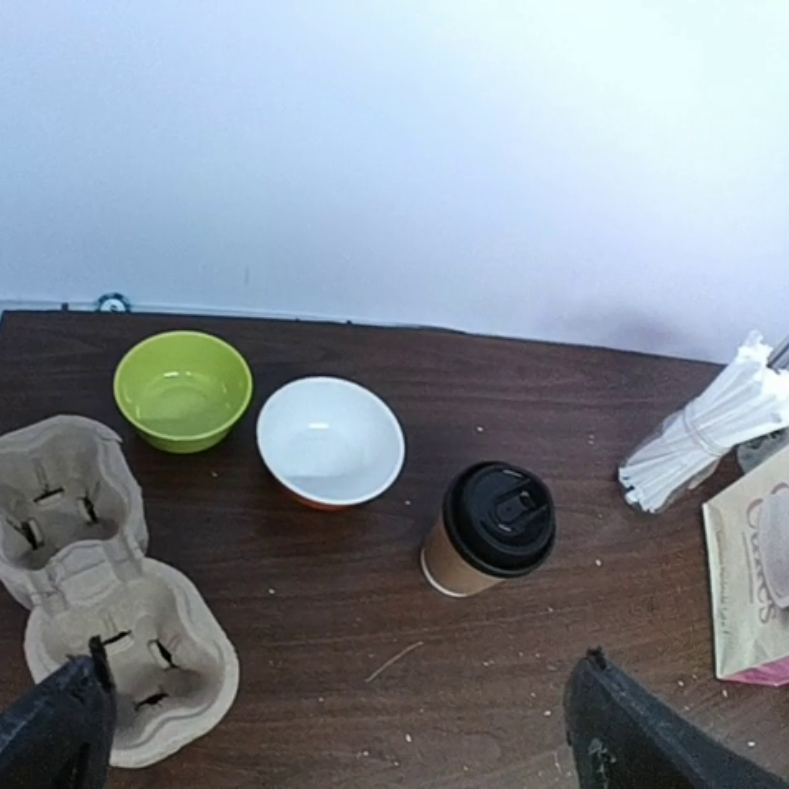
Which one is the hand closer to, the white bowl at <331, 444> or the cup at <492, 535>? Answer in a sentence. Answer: That would be the cup.
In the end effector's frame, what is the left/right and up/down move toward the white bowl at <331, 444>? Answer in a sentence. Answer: It's 0.9 cm left and 13.7 cm down in the gripper's frame.
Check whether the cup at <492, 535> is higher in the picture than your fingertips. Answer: Yes.
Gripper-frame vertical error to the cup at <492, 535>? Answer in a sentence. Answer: For the arm to point straight at the cup at <492, 535>, its up/down shift in the gripper frame is 13.7 cm down.
